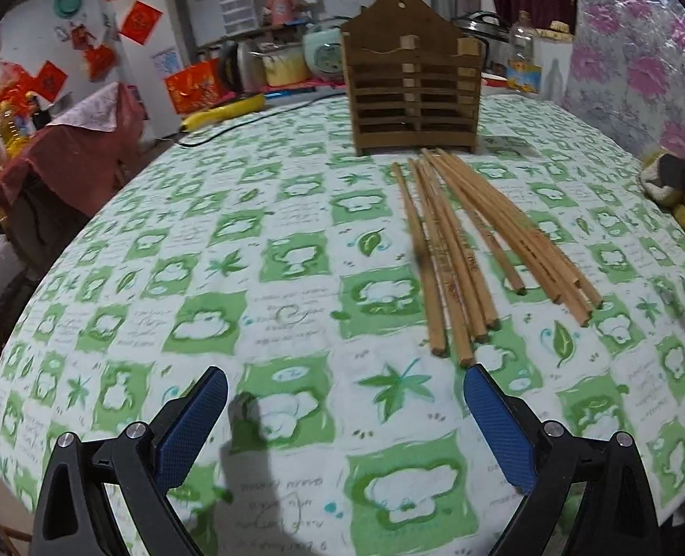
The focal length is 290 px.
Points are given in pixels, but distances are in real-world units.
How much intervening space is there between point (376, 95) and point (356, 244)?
0.181m

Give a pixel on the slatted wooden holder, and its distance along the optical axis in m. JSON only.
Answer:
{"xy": [412, 92], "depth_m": 0.248}

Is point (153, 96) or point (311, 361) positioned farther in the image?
point (153, 96)

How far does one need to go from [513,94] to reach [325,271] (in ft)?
2.506

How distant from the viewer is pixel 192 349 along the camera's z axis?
0.136 metres

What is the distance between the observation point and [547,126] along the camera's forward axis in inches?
14.13

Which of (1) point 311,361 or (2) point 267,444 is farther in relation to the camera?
(1) point 311,361

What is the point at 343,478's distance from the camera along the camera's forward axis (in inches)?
3.46

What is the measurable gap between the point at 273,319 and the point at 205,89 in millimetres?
2062

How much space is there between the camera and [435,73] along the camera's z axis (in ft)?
0.764

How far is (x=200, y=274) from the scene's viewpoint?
0.586 feet

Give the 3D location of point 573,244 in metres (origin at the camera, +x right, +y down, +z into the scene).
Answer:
(0.170, -0.026, 0.164)

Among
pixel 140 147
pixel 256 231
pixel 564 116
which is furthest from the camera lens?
pixel 140 147

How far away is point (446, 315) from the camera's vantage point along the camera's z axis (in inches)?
5.47

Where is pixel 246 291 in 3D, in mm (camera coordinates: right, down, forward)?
(-56, 8, 164)

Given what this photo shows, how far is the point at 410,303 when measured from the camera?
147mm

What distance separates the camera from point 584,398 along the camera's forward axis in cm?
9.1

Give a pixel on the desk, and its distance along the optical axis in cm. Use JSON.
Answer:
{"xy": [261, 268], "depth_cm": 17.7}

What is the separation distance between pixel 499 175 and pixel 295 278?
21.6cm
